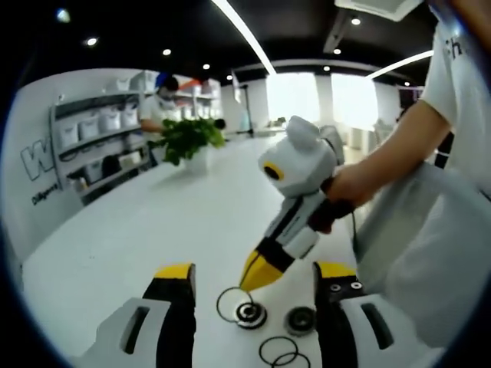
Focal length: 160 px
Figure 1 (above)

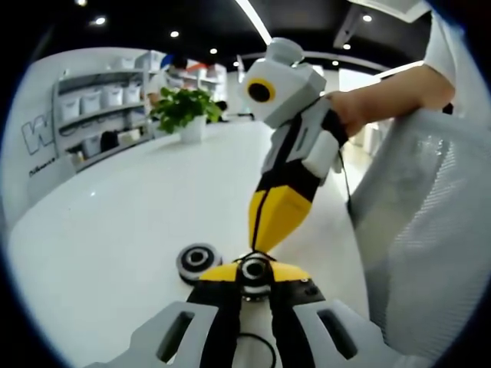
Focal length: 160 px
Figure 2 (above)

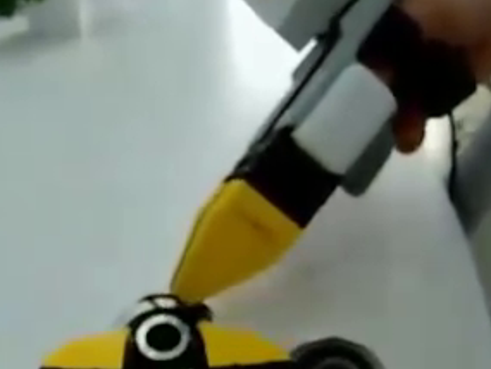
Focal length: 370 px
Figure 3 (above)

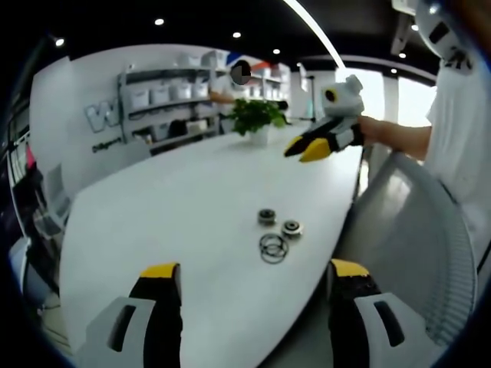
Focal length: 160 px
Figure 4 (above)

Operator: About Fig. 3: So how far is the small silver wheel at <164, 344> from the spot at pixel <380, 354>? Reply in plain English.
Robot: About 0.09 m apart.
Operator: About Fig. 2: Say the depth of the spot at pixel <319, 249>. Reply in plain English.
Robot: Depth: 0.15 m.
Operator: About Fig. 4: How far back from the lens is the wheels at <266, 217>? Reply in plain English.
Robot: The wheels at <266, 217> sit about 0.33 m away.
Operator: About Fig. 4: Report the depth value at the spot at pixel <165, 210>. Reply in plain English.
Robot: I'd estimate 0.41 m.
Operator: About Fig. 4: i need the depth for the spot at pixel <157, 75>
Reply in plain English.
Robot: I'd say 1.70 m.
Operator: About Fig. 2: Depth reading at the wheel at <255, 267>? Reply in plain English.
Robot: Somewhere near 0.12 m.
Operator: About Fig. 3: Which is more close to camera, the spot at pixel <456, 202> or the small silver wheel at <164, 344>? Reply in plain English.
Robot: The nearer one is the small silver wheel at <164, 344>.
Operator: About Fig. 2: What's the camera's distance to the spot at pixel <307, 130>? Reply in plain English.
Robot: It's 0.12 m away.
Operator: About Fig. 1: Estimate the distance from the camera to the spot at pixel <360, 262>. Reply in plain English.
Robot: Looks like 0.23 m.
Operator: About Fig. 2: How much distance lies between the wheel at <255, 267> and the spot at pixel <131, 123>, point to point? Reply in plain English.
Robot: 3.05 m or so.
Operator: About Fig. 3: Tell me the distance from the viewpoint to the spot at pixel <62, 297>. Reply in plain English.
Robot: It's about 0.15 m away.
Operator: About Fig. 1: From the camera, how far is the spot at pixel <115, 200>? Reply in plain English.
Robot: Depth: 0.59 m.
